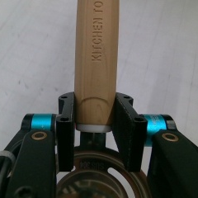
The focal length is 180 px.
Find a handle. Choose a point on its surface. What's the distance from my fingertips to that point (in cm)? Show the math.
Where the fingertips would meet: pixel (91, 111), depth ≈ 11.4 cm
Handle: pixel (96, 62), depth ≈ 8.0 cm
Forward = object depth − fingertip depth = 8.0 − 11.4 = -3.4 cm
Right of the fingertips ≈ -0.1 cm
Down from the fingertips ≈ -2.4 cm
Total distance = √(forward² + right² + down²) = √((-3.4)² + (-0.1)² + (-2.4)²) = 4.2 cm
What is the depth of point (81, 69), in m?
0.082
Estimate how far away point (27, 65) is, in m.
0.190
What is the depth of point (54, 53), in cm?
19.8
